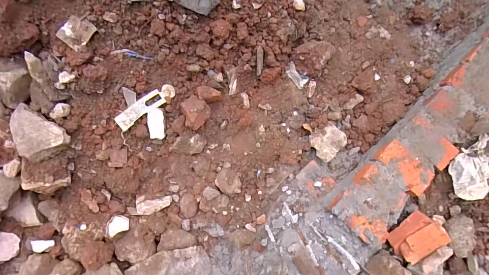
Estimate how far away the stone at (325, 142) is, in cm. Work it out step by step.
Opposite edges: (341, 130), (317, 156)
Physical size: about 10.5 cm
Apparent size = sqrt((341 - 317)^2 + (156 - 130)^2) = 35 px
Focal length: about 300 px
Depth = focal length * physical size / apparent size = 300 * 10.5 / 35 = 90.0 cm
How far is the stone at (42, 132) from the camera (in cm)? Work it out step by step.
Opposite edges: (11, 114), (65, 148)
Physical size: about 14.2 cm
Apparent size = sqrt((65 - 11)^2 + (148 - 114)^2) = 64 px
Depth = focal length * physical size / apparent size = 300 * 14.2 / 64 = 66.6 cm
